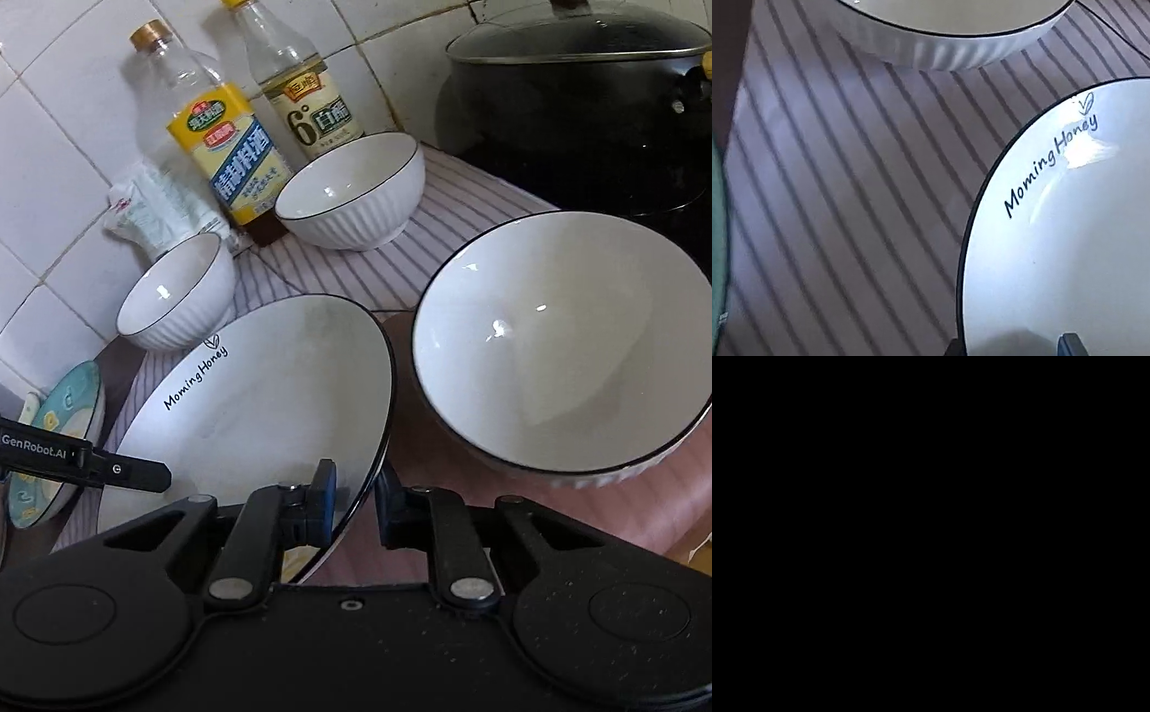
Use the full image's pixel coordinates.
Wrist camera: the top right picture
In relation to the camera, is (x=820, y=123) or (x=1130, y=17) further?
(x=1130, y=17)

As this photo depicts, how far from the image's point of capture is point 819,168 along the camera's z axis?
0.205 meters

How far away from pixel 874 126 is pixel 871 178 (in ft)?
0.085

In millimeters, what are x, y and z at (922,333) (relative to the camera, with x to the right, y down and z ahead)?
(-4, 61, 181)

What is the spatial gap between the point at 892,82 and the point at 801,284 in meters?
0.102

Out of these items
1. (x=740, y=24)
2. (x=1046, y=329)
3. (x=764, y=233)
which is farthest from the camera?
(x=740, y=24)

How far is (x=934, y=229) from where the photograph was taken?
19.9 centimetres

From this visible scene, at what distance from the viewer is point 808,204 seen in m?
0.198

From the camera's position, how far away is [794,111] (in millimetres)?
214

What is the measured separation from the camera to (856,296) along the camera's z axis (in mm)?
184

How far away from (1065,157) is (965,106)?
0.067m

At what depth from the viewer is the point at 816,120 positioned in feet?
0.701

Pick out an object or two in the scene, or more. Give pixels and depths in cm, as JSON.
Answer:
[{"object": "striped mat", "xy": [852, 200], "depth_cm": 20.0}]

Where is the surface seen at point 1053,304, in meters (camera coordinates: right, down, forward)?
(0.043, 0.045, 0.161)

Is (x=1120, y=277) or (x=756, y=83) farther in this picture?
(x=756, y=83)

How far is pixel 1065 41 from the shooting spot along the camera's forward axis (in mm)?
253

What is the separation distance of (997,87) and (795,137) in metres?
0.100

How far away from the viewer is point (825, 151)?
0.208m
